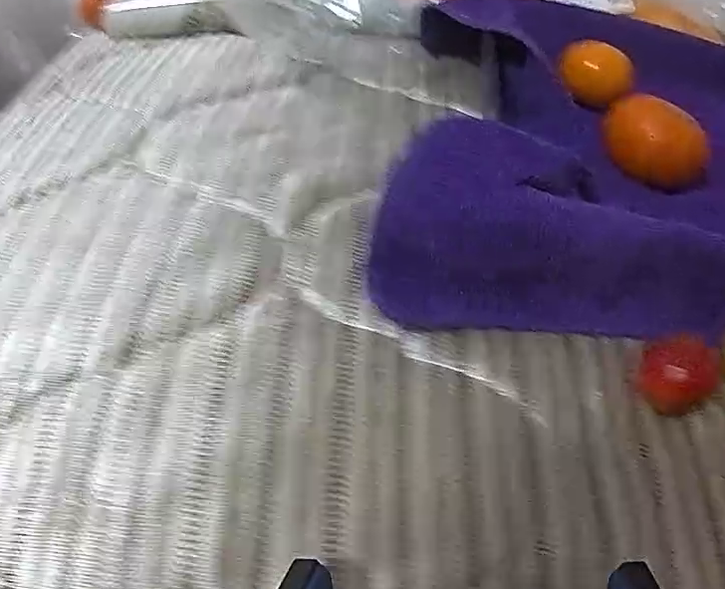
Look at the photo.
Question: Let me know the depth of the point at x=690, y=378. Round it.
Answer: Roughly 14 centimetres.

Question: From the camera, how far is the point at x=247, y=567? Round it.
Answer: Depth: 12 centimetres.

Question: The point at x=26, y=375 is less than 8 centimetres from camera, true?
Answer: No

Question: From the camera, how far is the point at x=283, y=64? Round it.
Answer: It's about 30 centimetres away.

Question: How far is the point at x=658, y=247 from where the picture was taken? Round it.
Answer: Around 15 centimetres.

